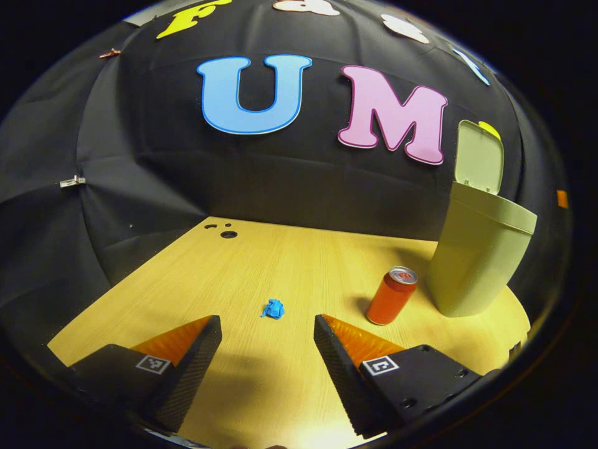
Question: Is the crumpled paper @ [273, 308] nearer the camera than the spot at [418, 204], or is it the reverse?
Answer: The crumpled paper @ [273, 308]

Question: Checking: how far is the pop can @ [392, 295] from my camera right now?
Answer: 11.1 in

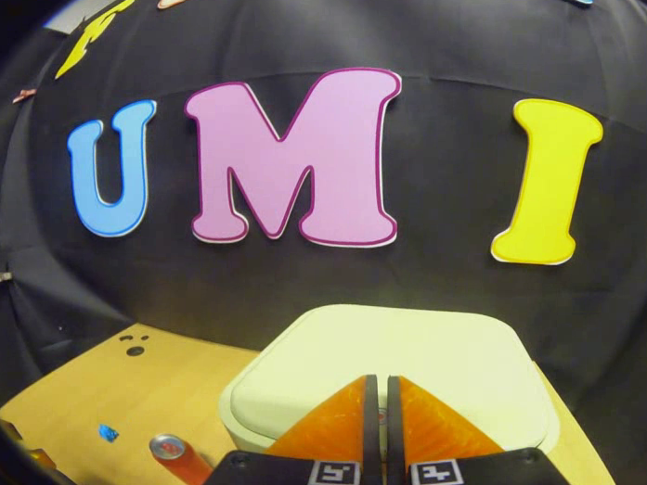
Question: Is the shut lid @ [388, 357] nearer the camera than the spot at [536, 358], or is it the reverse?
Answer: The shut lid @ [388, 357]

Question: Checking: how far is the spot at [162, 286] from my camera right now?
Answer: 23.4 in

